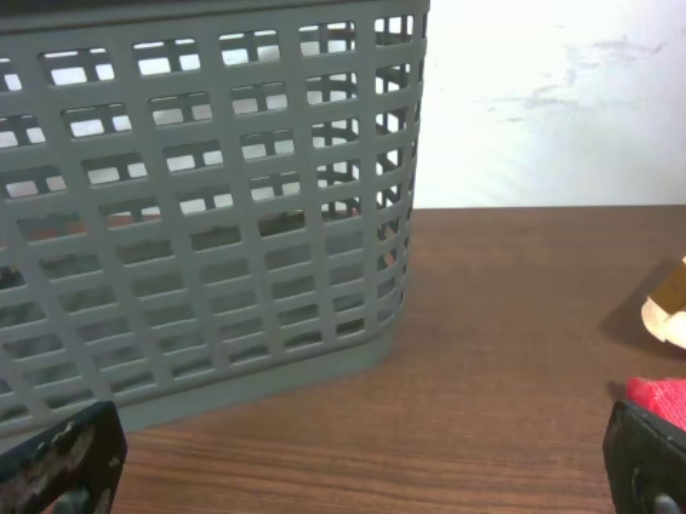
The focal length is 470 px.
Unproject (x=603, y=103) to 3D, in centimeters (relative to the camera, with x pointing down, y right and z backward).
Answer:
(-17.8, 30.2, -51.7)

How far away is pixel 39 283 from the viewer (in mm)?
249

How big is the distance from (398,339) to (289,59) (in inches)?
9.68

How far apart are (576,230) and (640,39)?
0.22 meters

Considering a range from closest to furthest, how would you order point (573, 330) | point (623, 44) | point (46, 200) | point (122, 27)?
point (122, 27) → point (46, 200) → point (573, 330) → point (623, 44)

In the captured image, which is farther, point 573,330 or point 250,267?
point 573,330

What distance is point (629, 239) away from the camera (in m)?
0.49

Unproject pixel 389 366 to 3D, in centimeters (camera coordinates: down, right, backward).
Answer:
(8.5, 3.7, -35.9)

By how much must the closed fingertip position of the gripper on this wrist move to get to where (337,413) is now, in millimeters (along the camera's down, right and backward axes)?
(74, -8, -229)

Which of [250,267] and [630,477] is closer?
[630,477]

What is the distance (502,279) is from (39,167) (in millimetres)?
380

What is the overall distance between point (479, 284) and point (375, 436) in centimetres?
20.2

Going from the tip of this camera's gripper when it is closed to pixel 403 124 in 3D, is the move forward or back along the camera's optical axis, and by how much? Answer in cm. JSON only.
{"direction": "forward", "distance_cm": 15.7}

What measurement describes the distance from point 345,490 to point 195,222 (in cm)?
17.6

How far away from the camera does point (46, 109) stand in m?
0.20

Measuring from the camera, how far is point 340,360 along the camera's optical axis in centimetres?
34.7

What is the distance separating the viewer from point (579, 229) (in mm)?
522

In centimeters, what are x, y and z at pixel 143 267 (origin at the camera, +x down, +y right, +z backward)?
(0.6, -11.0, -26.2)

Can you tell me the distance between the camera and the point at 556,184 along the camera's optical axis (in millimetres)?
575

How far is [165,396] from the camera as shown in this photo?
0.32m

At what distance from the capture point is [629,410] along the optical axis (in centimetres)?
8.1

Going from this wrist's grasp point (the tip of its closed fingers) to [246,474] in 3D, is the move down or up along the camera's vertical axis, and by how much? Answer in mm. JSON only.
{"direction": "down", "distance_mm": 100}

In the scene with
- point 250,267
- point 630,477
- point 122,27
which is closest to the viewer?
point 630,477

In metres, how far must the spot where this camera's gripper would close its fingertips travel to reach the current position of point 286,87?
0.17

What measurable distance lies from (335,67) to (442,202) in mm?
418

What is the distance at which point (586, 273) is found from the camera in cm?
44.3

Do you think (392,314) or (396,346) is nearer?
(392,314)
